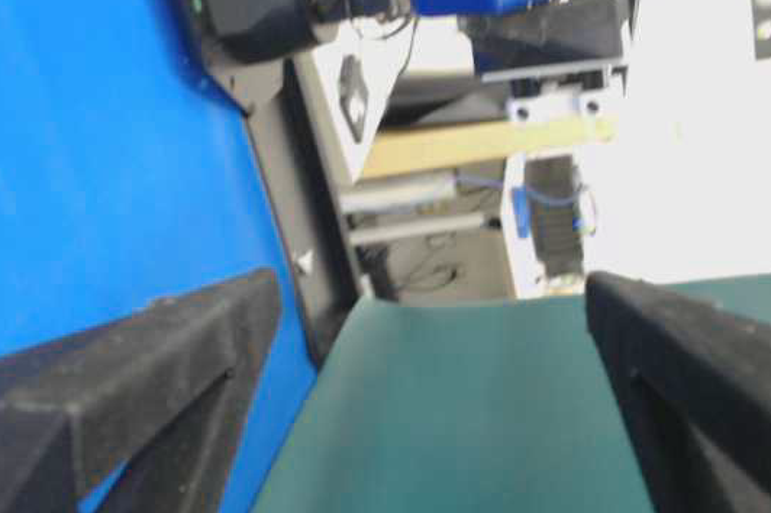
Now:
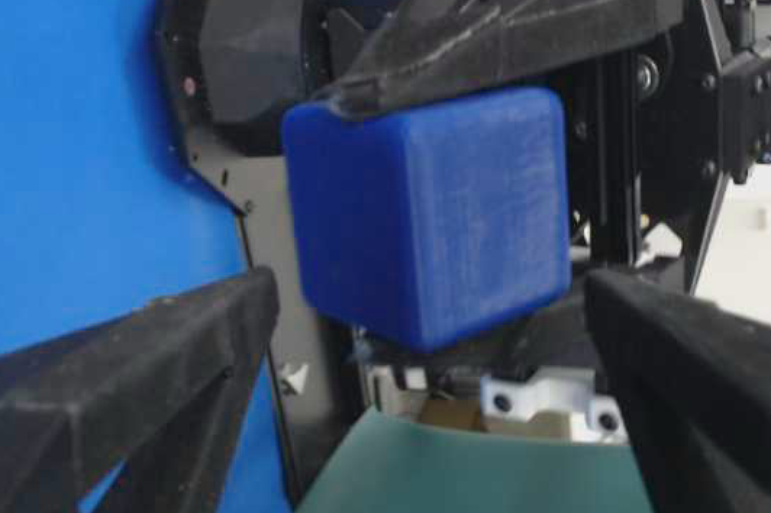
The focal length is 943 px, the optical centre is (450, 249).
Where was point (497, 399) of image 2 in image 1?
[519, 111]
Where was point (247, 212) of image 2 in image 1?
[251, 113]
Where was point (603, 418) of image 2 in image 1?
[590, 104]
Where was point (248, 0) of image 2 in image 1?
out of view
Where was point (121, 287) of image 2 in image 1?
[168, 172]
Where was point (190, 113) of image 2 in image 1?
[201, 27]
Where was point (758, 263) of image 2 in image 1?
[684, 168]
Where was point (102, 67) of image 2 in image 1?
out of view
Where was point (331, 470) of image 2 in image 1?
[342, 342]
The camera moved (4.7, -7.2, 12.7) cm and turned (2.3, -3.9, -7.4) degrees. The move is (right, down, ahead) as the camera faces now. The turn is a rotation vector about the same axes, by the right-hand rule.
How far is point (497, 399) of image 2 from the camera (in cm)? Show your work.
In image 1: (519, 111)
Lens distortion: small
Without the rotation = (519, 111) rotated by (-2.3, 3.9, 7.4) degrees = (598, 163)
Parallax in y = 163 - 399 = -236 px
Pixels from centre = 163 - 249 = -86 px
Depth = (focal length * move down - pixels from centre * move ahead) / parallax = (943 * (-7.2) - (-86) * 12.7) / (-236) = (-6789.6 - (-1092.2)) / (-236) = -5697.4 / (-236) = 24.1 cm
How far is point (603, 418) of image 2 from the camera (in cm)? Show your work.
In image 1: (590, 104)
Lens distortion: small
Without the rotation = (590, 104) rotated by (-2.3, 3.9, 7.4) degrees = (671, 164)
Parallax in y = 164 - 418 = -254 px
Pixels from centre = 164 - 249 = -85 px
Depth = (focal length * move down - pixels from centre * move ahead) / parallax = (943 * (-7.2) - (-85) * 12.7) / (-254) = (-6789.6 - (-1079.5)) / (-254) = -5710.1 / (-254) = 22.5 cm
